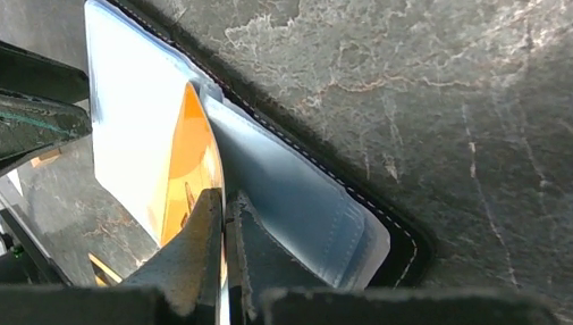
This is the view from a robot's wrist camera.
What's the camera depth reading for the surface at (x=497, y=277)? Roughly is fine. Don't use digits. ten centimetres
What's the camera depth reading for the surface at (x=123, y=157)? Roughly is fine. Don't use digits. twenty centimetres
What's the camera depth reading for the surface at (x=328, y=7)? Roughly is fine. Don't use digits. eleven centimetres
What's the camera depth reading for the surface at (x=44, y=259)? Roughly is fine. Don't use digits. forty-six centimetres
What's the camera depth reading for the surface at (x=348, y=71)? Roughly is fine. Don't use digits. eleven centimetres
